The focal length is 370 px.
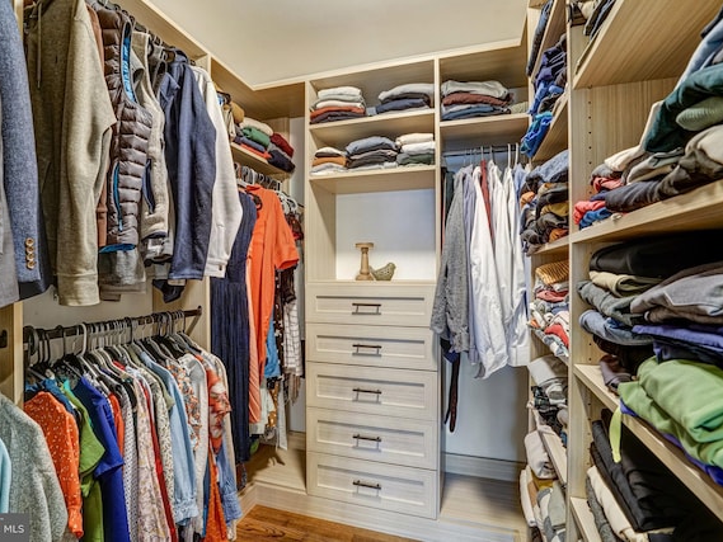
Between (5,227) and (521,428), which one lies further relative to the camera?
(521,428)

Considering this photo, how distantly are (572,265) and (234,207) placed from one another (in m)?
1.05

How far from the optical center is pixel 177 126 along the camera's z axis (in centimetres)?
116

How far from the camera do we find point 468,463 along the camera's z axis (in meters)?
2.08

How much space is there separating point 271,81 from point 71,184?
1.64 meters

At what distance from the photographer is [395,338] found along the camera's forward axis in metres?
1.77

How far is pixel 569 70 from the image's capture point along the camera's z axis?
0.93 metres

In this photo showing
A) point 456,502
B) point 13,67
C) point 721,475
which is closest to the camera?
point 721,475

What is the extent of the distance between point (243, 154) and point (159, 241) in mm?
911

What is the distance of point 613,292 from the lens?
69 centimetres

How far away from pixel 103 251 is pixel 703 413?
119 cm

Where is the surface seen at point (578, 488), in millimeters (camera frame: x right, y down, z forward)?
(517, 519, 912)

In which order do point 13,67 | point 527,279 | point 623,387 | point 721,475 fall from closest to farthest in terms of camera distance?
1. point 721,475
2. point 623,387
3. point 13,67
4. point 527,279

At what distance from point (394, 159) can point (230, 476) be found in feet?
5.28

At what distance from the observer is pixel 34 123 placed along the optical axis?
862mm

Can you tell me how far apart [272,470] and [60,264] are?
1.69 metres

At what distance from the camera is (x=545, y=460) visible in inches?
48.7

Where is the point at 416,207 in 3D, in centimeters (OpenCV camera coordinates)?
(31, -36, 215)

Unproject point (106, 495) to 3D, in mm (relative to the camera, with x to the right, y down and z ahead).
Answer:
(-656, 576, 932)

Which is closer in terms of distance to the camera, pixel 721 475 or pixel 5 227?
pixel 721 475

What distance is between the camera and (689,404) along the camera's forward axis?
0.41 metres

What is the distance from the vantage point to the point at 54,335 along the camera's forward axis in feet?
3.44

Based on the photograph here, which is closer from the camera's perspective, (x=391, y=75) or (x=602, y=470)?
(x=602, y=470)
